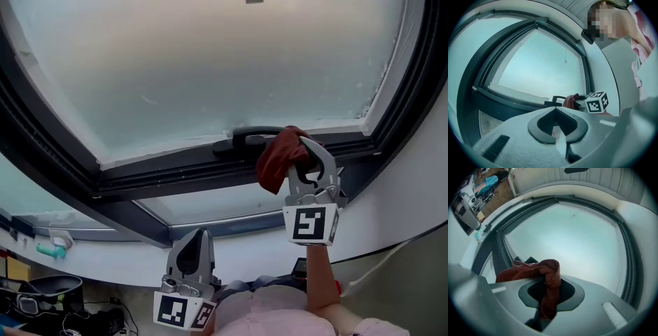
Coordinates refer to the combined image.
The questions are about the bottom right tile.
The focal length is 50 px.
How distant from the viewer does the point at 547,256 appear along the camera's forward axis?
20.0cm

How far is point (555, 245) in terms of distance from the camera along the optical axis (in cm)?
21.9

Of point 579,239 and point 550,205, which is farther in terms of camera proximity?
point 550,205

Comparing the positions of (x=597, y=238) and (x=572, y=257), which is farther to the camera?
(x=597, y=238)

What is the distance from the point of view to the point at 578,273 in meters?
0.158

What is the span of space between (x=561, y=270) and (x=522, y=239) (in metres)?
0.275

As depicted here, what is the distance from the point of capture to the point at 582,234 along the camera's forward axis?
0.762 ft

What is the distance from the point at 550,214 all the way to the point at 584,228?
0.955 ft

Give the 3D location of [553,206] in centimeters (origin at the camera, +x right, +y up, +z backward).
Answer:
(1.0, 48.6, -44.6)

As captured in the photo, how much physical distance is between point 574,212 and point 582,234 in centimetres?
27.4

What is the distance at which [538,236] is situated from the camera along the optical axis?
259mm

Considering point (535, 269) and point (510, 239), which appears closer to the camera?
point (535, 269)

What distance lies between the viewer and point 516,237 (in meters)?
0.286

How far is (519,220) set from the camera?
1.107 feet

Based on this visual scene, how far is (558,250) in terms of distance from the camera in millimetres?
208

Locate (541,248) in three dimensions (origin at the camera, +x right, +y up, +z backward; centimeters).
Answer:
(-5.1, 0.7, -22.1)

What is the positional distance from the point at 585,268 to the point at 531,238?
0.300m

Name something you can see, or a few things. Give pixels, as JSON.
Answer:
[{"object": "cloth", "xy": [546, 279]}]
